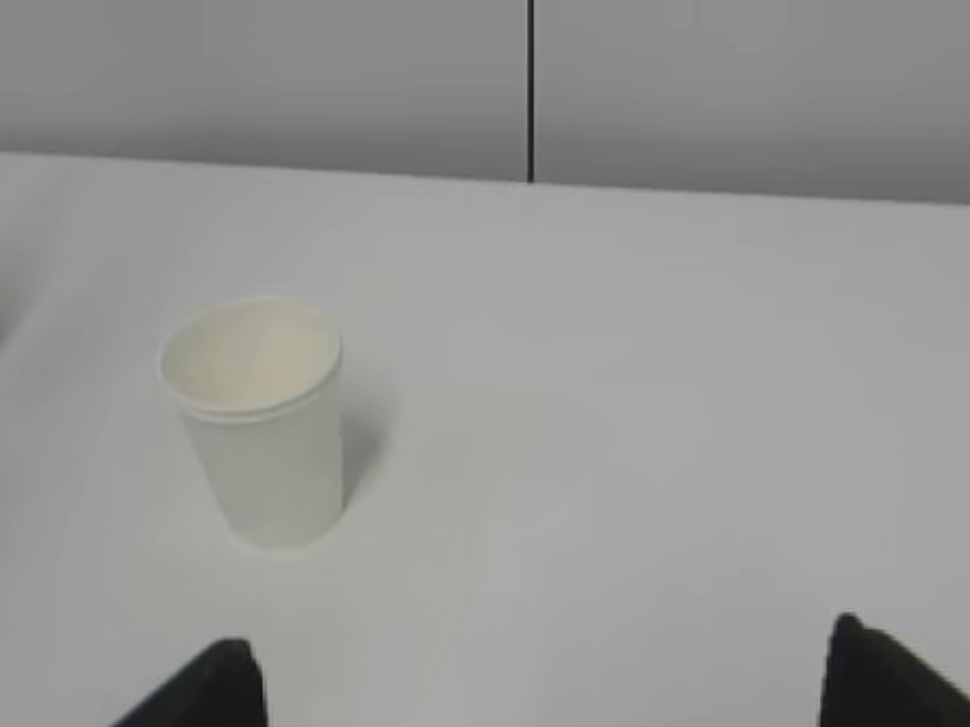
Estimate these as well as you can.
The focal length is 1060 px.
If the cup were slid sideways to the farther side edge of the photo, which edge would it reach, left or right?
right
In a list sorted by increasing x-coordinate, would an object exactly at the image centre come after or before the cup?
after
